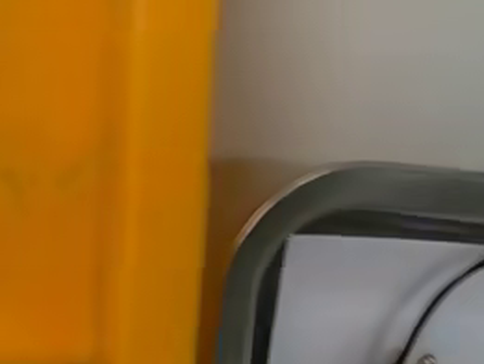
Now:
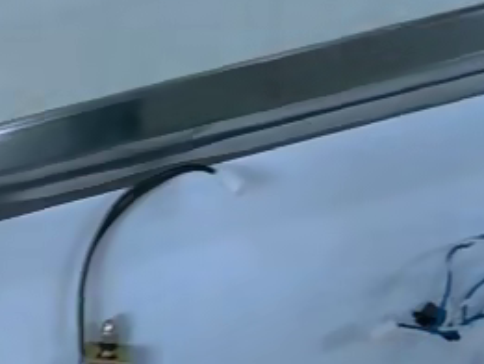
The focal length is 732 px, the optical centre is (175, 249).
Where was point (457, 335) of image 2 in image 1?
out of view
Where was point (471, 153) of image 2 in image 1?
out of view
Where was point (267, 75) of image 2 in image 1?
out of view
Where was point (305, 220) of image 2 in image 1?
out of view
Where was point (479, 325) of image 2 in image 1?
out of view
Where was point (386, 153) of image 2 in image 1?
out of view
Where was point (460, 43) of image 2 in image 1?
out of view
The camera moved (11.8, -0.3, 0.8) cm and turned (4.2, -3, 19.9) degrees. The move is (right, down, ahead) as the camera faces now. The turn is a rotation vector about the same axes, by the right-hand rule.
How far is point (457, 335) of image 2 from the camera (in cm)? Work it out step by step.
Same point in image 1: out of view, so can't triangulate
Depth: about 23.1 cm
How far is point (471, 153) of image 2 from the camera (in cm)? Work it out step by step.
Same point in image 1: out of view, so can't triangulate
Depth: about 22.0 cm
